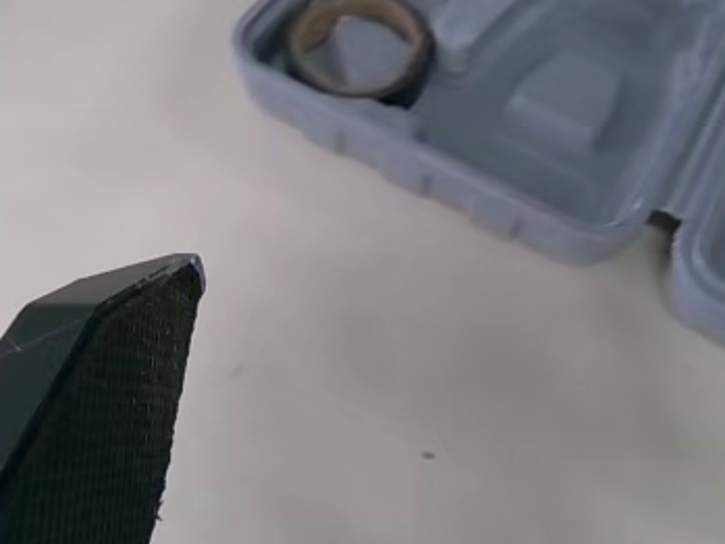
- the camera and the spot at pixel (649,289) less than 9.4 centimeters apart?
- no
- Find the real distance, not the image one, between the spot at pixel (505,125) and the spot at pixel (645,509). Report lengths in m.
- 0.105 meters
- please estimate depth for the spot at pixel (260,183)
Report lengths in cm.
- 21.4 centimeters
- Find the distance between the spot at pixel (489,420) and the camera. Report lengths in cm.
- 18.7 centimeters
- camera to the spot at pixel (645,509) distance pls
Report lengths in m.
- 0.179 meters
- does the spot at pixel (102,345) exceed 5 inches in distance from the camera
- no
